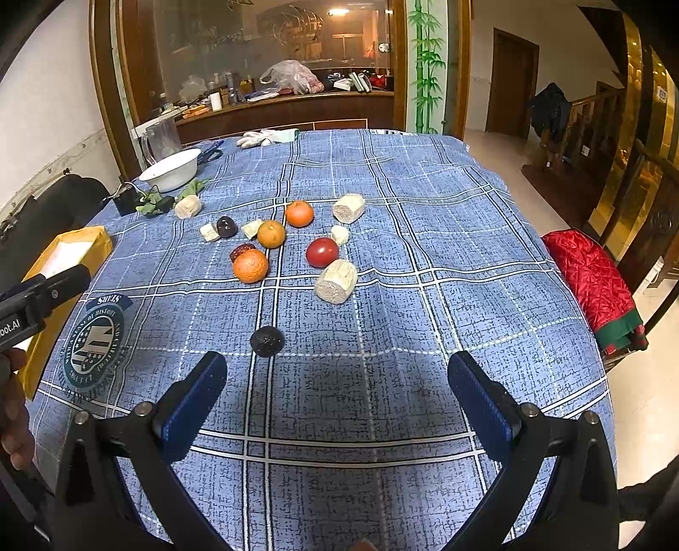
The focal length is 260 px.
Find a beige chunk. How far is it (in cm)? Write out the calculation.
Pixel: (335, 282)
Opposite edges: (325, 300), (349, 262)
Apparent size = sqrt((349 - 325)**2 + (300 - 262)**2) = 45 px
True size ~ 3.9 cm
Distance = focal length * true size / apparent size = 260 * 3.9 / 45 = 22.5 cm
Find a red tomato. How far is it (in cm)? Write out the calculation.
Pixel: (321, 251)
Opposite edges: (308, 262), (335, 242)
Apparent size = sqrt((335 - 308)**2 + (262 - 242)**2) = 34 px
True size ~ 3.3 cm
Distance = focal length * true size / apparent size = 260 * 3.3 / 34 = 25.2 cm
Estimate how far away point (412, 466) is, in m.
0.130
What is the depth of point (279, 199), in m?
0.368
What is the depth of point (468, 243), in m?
0.278
